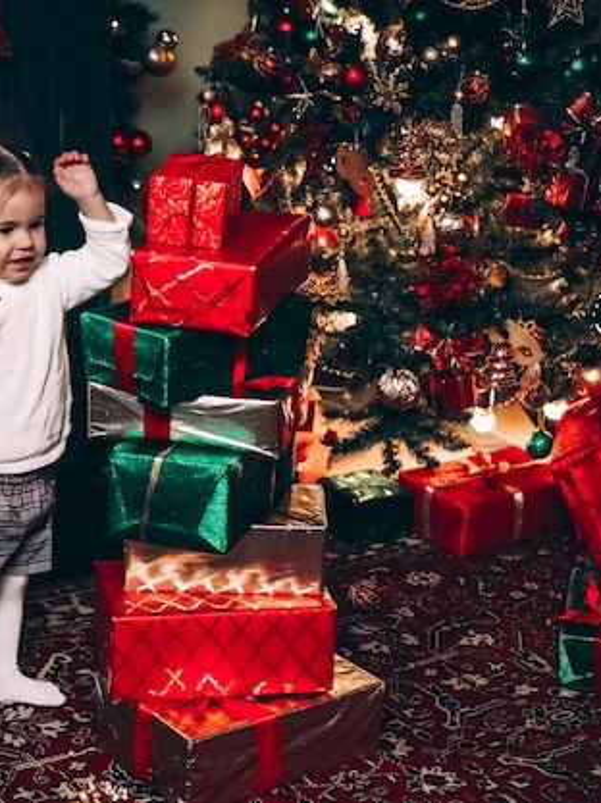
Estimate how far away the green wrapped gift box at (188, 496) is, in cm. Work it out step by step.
Edge pixels: (107, 467), (287, 488)
Actual span ≈ 32.5 cm
Span in the image = sqrt((287 - 107)^2 + (488 - 467)^2) = 181 px
Focal length ≈ 1580 px
Depth = focal length * actual span / span in the image = 1580 * 32.5 / 181 = 283.7 cm
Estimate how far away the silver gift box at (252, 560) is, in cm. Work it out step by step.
Edge pixels: (125, 543), (325, 543)
Actual span ≈ 37.2 cm
Span in the image = 325 - 125 = 200 px
Depth = focal length * actual span / span in the image = 1580 * 37.2 / 200 = 293.9 cm
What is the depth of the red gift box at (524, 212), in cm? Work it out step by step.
Edge pixels: (503, 214), (545, 215)
Actual span ≈ 11.2 cm
Span in the image = sqrt((545 - 503)^2 + (215 - 214)^2) = 42 px
Depth = focal length * actual span / span in the image = 1580 * 11.2 / 42 = 421.3 cm
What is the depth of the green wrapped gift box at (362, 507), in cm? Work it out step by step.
Edge pixels: (326, 507), (413, 507)
Actual span ≈ 22.2 cm
Span in the image = 413 - 326 = 87 px
Depth = focal length * actual span / span in the image = 1580 * 22.2 / 87 = 403.2 cm
